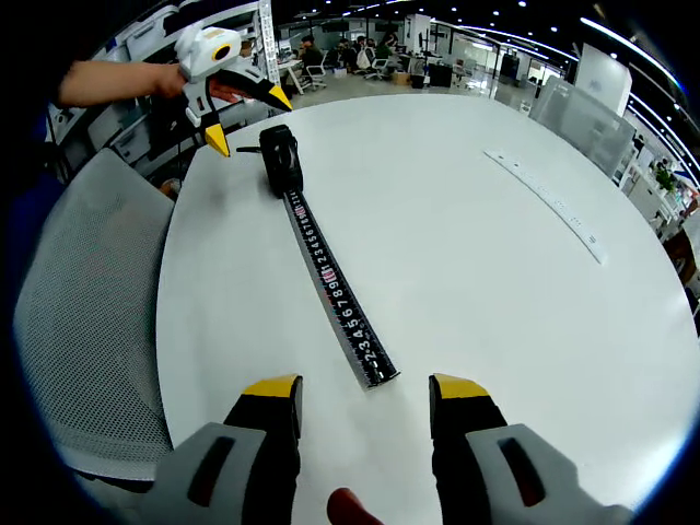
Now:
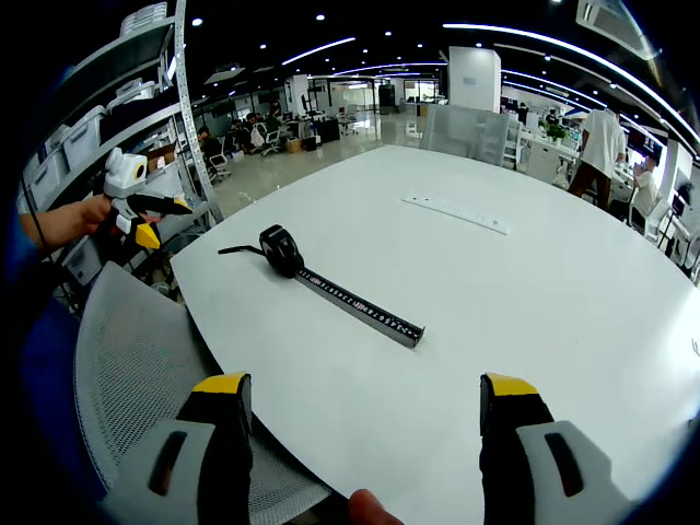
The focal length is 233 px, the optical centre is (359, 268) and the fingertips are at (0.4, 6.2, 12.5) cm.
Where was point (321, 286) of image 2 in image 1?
[301, 221]
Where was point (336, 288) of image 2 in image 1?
[316, 232]
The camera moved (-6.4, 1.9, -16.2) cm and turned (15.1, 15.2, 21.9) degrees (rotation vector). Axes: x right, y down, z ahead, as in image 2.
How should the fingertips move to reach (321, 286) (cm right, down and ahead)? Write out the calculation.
Same point in image 1: (301, 221)
Lens distortion: small
Corrected for the turn = (301, 221) rotated by (-15.1, -15.2, -21.9) degrees = (227, 321)
Parallax in x = 227 - 321 = -94 px
Pixels from centre = 227 - 359 = -132 px
Depth = (focal length * move right - pixels from centre * move ahead) / parallax = (233 * (-6.4) - (-132) * (-16.2)) / (-94) = (-1491.2 - 2138.4) / (-94) = -3629.6 / (-94) = 38.6 cm
Right of the camera ≈ -6.5 cm
Down from the camera ≈ 3.0 cm
From the fingertips = (right, down, depth) - fingertips = (-6.5, 3.0, 38.6) - (0.4, 6.2, 12.5) = (-6.9, -3.2, 26.1) cm
Would the fingertips close on that exact spot? no
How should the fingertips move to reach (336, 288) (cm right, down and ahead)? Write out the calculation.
Same point in image 1: (316, 232)
Lens distortion: small
Corrected for the turn = (316, 232) rotated by (-15.1, -15.2, -21.9) degrees = (248, 325)
Parallax in x = 248 - 336 = -88 px
Pixels from centre = 248 - 359 = -111 px
Depth = (focal length * move right - pixels from centre * move ahead) / parallax = (233 * (-6.4) - (-111) * (-16.2)) / (-88) = (-1491.2 - 1798.2) / (-88) = -3289.4 / (-88) = 37.4 cm
Right of the camera = (x - centre x) * depth / focal length = (336 - 359) * 37.4 / 233 = -3.7 cm
Down from the camera = (y - centre y) * depth / focal length = (288 - 268) * 37.4 / 233 = 3.2 cm
From the fingertips = (right, down, depth) - fingertips = (-3.7, 3.2, 37.4) - (0.4, 6.2, 12.5) = (-4.1, -3.0, 24.9) cm
Would the fingertips close on that exact spot? no
